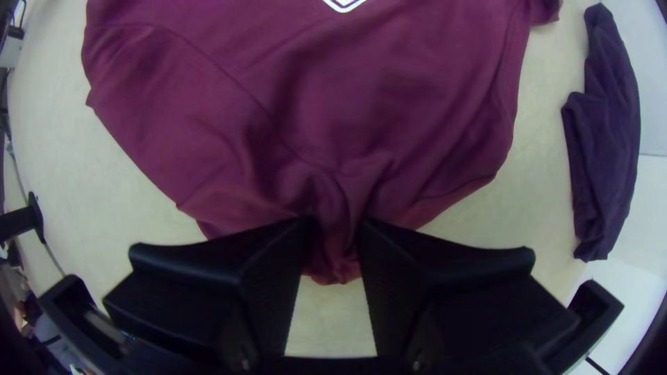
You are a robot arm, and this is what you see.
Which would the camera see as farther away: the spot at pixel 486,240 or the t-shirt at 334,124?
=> I think the spot at pixel 486,240.
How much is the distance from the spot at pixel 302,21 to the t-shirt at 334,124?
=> Close to 2.1 in.
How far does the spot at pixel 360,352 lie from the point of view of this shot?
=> Approximately 5.0 in.
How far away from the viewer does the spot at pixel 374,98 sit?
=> 4.2 in or so.
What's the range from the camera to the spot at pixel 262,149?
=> Roughly 4.1 in.
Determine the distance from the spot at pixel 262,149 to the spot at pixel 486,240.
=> Straight line: 5.8 in.
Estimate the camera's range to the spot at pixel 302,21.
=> Maybe 4.0 in.
